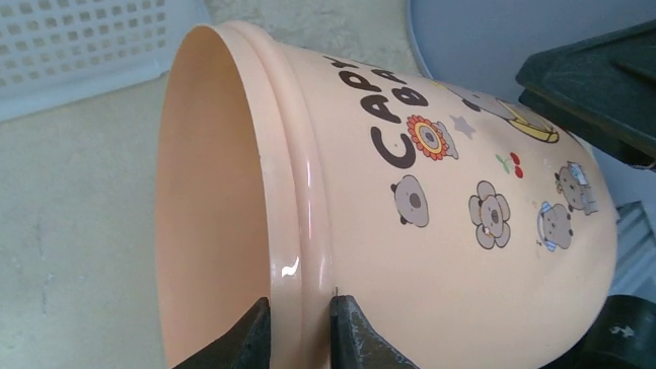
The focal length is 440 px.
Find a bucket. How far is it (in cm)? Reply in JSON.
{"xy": [364, 181], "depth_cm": 15.5}
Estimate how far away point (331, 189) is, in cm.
14.6
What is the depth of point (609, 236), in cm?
23.5
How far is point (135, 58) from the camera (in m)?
0.338
